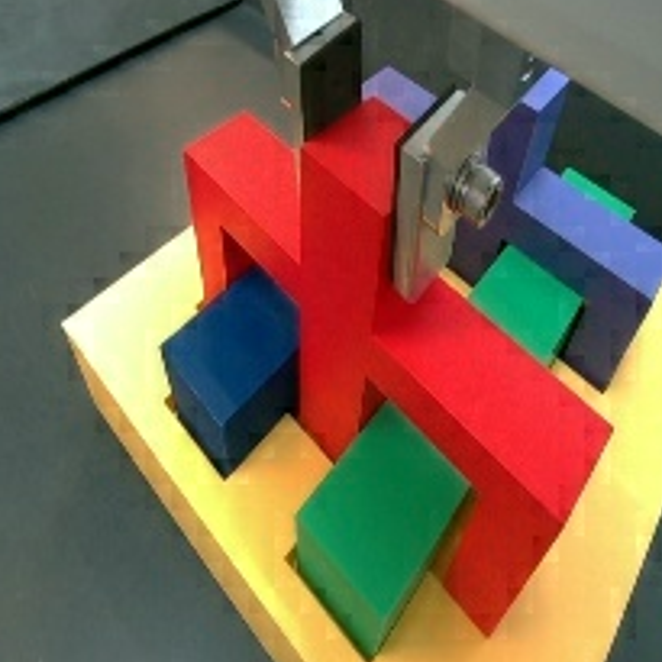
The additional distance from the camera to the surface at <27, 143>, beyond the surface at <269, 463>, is 18 centimetres.
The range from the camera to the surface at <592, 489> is 20 centimetres.
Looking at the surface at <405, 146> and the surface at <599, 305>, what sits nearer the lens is the surface at <405, 146>.
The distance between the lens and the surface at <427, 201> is 11 centimetres.
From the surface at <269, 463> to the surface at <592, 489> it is 13 centimetres.
